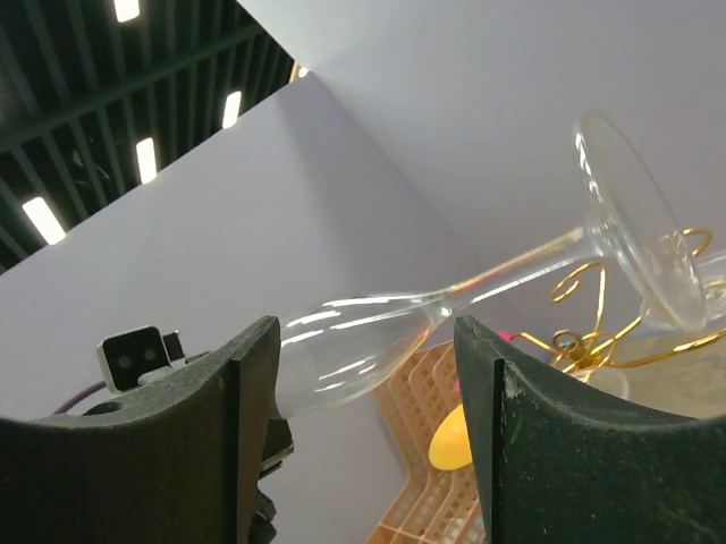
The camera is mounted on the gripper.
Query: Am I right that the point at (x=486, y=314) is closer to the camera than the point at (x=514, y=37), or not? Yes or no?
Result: No.
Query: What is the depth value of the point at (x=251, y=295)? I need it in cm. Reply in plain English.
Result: Around 92.0 cm.
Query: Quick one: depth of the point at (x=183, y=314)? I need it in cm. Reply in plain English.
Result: Roughly 87.0 cm.
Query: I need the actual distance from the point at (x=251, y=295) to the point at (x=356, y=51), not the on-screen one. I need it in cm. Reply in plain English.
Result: About 55.8 cm, straight-line.
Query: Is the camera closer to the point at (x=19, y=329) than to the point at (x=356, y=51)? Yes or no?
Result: Yes.
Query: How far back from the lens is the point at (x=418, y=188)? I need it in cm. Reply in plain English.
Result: About 109.5 cm from the camera.
